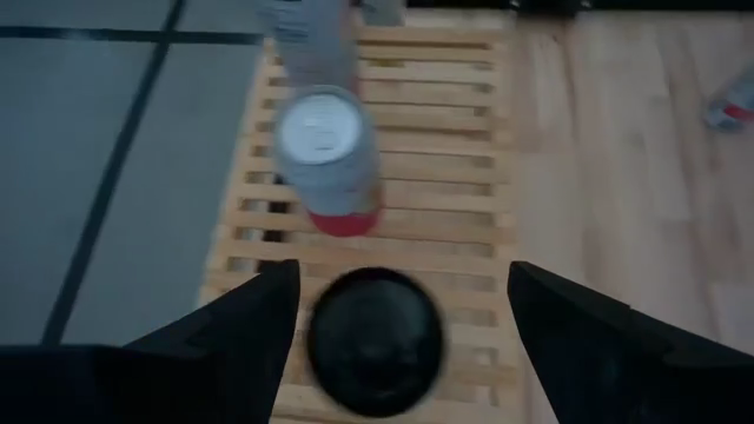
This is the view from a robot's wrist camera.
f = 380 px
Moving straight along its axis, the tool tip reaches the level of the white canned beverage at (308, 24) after 15.1cm.
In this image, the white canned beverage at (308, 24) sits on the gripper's left.
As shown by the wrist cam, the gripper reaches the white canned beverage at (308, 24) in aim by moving up.
